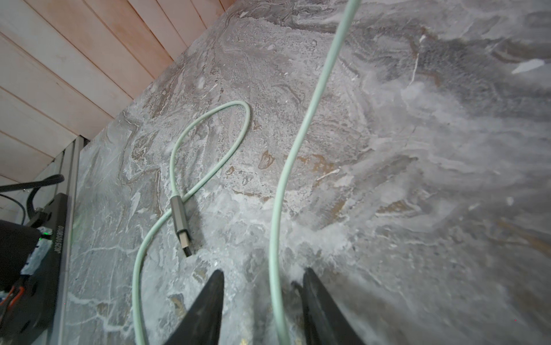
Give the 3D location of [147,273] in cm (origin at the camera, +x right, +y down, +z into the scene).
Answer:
(-8.9, 7.6, 14.9)

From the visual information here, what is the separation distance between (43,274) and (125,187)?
10.8cm

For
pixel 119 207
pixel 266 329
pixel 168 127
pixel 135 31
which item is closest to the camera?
pixel 266 329

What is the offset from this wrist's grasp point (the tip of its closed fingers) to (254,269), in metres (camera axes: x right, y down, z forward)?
(-0.003, 0.005, 0.020)

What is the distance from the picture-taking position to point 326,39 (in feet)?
0.66

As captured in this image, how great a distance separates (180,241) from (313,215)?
0.09 meters

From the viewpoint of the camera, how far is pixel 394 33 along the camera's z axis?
161mm

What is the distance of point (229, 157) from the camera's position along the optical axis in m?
0.17

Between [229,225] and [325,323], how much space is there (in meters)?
0.09

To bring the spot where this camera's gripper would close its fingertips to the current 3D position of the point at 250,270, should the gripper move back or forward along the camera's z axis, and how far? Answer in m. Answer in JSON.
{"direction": "forward", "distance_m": 0.020}

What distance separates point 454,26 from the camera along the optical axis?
0.14 meters

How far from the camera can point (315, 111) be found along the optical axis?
154 millimetres

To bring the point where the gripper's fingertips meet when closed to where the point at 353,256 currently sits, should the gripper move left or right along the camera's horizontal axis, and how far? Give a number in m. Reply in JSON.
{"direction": "right", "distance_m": 0.047}

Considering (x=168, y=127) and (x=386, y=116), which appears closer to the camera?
(x=386, y=116)

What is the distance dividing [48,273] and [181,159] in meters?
0.17

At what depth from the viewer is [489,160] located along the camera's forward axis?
0.09 meters

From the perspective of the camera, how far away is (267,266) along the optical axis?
11.2cm

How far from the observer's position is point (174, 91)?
1.049 feet

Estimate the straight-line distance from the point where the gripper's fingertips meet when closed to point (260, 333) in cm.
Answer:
2.7

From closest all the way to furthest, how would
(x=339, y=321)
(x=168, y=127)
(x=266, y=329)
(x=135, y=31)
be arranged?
(x=339, y=321)
(x=266, y=329)
(x=168, y=127)
(x=135, y=31)

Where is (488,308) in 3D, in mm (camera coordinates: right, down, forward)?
(82, 47, 70)

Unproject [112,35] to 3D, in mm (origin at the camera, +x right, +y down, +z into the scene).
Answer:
(-323, -270, 417)

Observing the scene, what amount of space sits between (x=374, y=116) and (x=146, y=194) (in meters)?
0.22

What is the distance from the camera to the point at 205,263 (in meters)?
0.13

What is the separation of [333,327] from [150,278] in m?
0.14

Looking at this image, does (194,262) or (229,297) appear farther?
(194,262)
